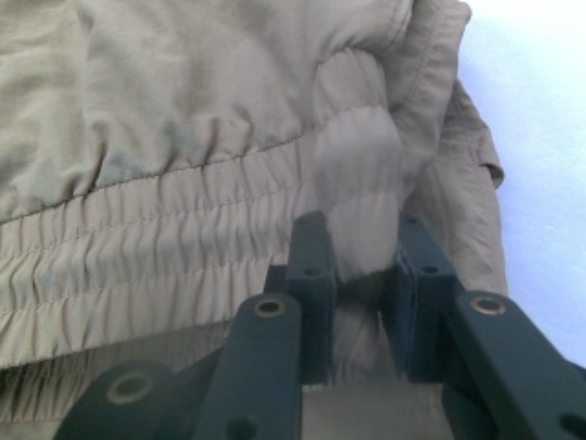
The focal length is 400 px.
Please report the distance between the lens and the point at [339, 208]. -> about 0.091 m
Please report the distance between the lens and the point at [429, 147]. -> about 0.123 m
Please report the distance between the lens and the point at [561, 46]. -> about 0.215 m
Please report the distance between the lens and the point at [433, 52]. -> about 0.123 m
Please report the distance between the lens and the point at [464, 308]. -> about 0.067 m
